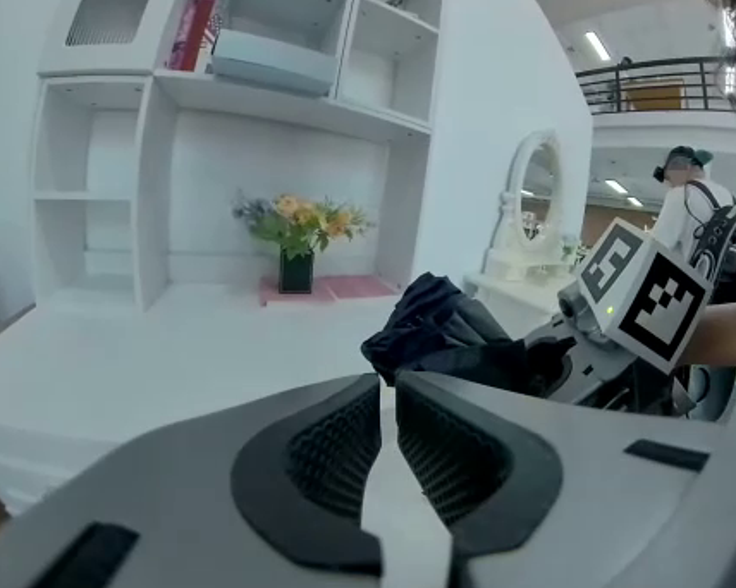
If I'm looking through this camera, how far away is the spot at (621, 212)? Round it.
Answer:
I'd say 133 in.
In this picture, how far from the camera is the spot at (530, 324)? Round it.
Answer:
39 in from the camera.
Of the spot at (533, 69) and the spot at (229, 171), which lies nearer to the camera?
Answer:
The spot at (229, 171) is nearer the lens.
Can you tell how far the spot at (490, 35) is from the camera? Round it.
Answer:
Maybe 32 in.
